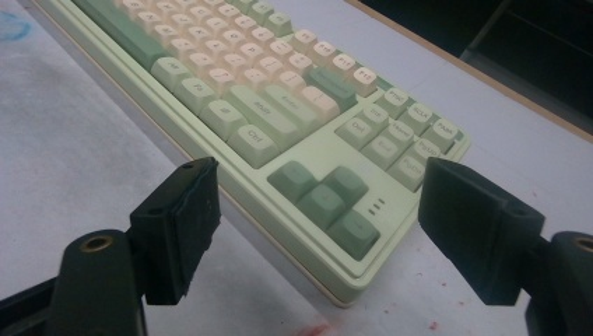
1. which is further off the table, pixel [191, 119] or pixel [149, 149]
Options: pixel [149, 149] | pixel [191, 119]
pixel [191, 119]
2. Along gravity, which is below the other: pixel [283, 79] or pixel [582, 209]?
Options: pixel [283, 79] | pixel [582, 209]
pixel [582, 209]
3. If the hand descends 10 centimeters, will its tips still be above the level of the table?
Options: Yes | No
No
